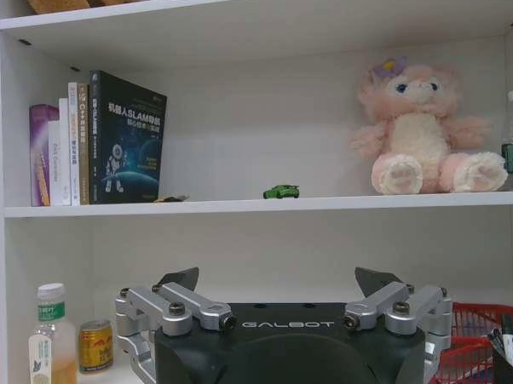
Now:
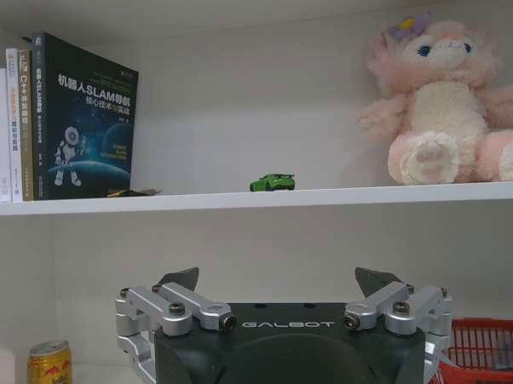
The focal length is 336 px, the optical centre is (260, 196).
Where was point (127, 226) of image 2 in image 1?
[155, 226]
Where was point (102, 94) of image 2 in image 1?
[139, 116]
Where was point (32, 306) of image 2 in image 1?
[76, 292]
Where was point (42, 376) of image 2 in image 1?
[91, 347]
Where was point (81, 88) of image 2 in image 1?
[124, 113]
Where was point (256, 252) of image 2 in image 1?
[265, 248]
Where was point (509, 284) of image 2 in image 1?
[472, 274]
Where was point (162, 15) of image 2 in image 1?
[190, 52]
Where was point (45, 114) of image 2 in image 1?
[100, 135]
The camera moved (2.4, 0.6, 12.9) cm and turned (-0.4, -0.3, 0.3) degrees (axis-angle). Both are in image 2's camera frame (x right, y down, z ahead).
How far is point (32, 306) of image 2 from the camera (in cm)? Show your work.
Match in image 1: (76, 292)
Lens distortion: small
With the camera's turn undone = (76, 292) rotated by (0.4, 0.3, -0.3) degrees = (79, 290)
Shift in x = 79 − 32 = 47 px
Pixels from centre = 79 − 260 = -181 px
Depth = (focal length × move right − pixels from centre × move ahead) / shift = (336 × 2.4 − (-181) × 12.9) / 47 = (806.4 − (-2334.9)) / 47 = 3141.3 / 47 = 66.8 cm
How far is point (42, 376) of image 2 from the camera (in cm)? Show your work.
Match in image 1: (91, 347)
Lens distortion: small
With the camera's turn undone = (91, 347) rotated by (0.4, 0.3, -0.3) degrees = (95, 345)
Shift in x = 95 − 42 = 53 px
Pixels from centre = 95 − 260 = -165 px
Depth = (focal length × move right − pixels from centre × move ahead) / shift = (336 × 2.4 − (-165) × 12.9) / 53 = (806.4 − (-2128.5)) / 53 = 2934.9 / 53 = 55.4 cm
